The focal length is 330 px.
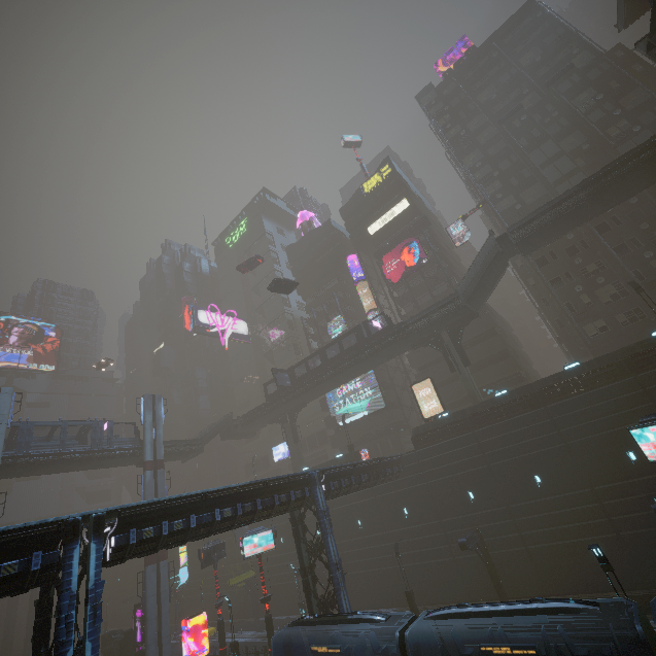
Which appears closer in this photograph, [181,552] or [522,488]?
[522,488]

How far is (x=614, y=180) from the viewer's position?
27.0 m

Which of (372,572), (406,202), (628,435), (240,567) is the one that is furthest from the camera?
(406,202)

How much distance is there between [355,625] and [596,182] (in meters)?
35.9

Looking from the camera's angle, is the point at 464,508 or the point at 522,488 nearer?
the point at 522,488

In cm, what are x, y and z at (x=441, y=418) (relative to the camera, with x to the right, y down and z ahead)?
(1093, 876, 3187)

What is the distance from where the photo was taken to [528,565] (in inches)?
980

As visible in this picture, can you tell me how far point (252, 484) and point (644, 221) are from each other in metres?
43.6

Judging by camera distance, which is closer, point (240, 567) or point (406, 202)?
point (240, 567)

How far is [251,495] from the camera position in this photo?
1870cm

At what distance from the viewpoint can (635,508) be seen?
21.8 metres

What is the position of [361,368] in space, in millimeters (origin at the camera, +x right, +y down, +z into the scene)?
(4251, 5051, 41471)

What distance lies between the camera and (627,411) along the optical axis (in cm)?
2296

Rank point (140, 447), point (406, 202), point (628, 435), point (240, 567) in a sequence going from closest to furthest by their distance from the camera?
1. point (628, 435)
2. point (140, 447)
3. point (240, 567)
4. point (406, 202)

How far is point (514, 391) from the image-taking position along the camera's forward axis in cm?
2834

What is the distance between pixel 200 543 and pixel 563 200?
6289cm

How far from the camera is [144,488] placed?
35899 mm

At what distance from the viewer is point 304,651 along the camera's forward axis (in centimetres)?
1810

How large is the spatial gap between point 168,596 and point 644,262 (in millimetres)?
56589

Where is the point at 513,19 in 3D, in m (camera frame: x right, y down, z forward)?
(26.13, -43.60, 46.62)

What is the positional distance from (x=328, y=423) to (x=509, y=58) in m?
58.4

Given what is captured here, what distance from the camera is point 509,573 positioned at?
1005 inches

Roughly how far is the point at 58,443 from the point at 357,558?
32.4 meters
